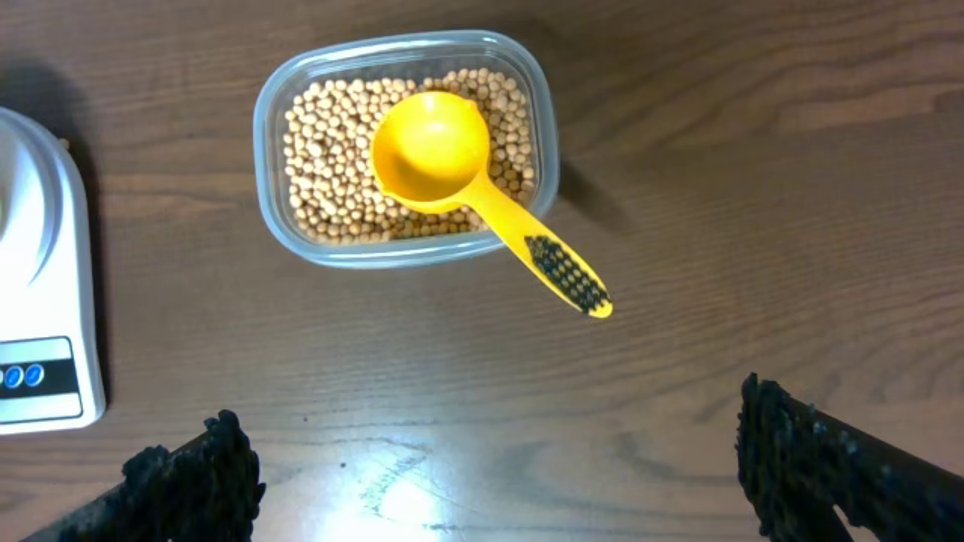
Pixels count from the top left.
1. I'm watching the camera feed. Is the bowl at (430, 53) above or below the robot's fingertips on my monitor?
above
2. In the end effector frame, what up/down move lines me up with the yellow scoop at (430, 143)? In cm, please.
2.2 up
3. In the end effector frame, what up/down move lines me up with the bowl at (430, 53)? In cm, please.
6.8 up
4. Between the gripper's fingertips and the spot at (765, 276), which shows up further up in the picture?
the spot at (765, 276)
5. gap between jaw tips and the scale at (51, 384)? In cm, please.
35.7
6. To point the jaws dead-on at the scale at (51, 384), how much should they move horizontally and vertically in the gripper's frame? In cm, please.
27.9 left, then 12.9 down
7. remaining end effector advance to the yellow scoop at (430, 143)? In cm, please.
20.0
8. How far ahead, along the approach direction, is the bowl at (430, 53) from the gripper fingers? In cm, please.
21.5
